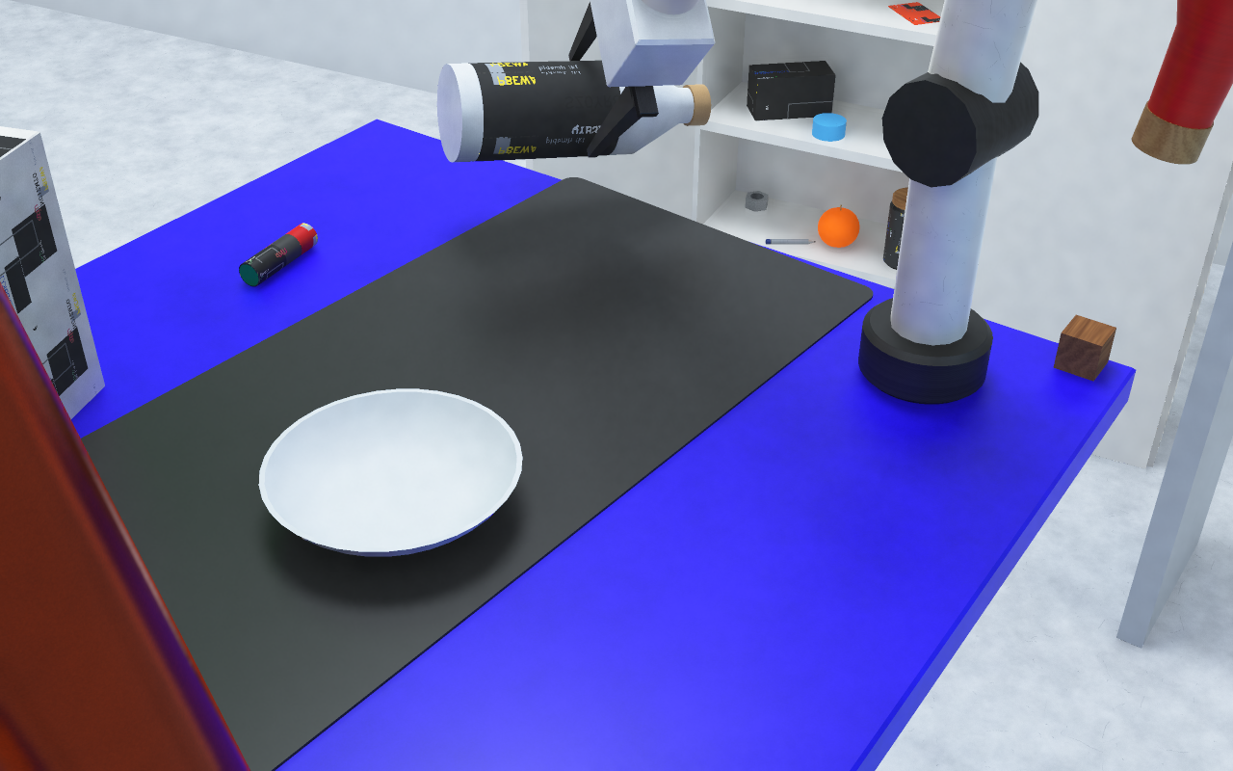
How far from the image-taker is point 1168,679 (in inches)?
75.19

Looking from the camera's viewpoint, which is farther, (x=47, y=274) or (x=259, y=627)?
(x=47, y=274)

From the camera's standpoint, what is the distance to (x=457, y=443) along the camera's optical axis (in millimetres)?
797

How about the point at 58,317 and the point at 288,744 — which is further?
the point at 58,317

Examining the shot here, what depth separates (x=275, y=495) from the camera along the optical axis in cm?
74.1

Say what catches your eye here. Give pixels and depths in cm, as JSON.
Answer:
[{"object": "block", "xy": [1085, 347], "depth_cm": 86.3}, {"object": "battery", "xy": [277, 254], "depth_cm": 96.7}]

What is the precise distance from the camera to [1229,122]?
1938 mm

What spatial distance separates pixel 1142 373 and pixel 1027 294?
0.218 m

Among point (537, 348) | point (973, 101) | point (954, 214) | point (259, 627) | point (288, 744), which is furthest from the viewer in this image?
point (537, 348)

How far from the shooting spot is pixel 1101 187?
207.0 cm

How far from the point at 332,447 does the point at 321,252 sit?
25.1cm

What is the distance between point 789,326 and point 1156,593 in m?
1.200

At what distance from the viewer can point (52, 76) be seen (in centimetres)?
360.9

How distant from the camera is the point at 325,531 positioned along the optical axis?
0.740 metres

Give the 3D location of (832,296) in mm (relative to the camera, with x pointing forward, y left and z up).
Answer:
(950, -148, 61)

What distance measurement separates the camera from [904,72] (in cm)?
232.5

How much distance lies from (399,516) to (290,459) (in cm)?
7.2

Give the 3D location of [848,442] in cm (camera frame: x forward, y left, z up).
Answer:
(81.9, -13.6, -3.4)
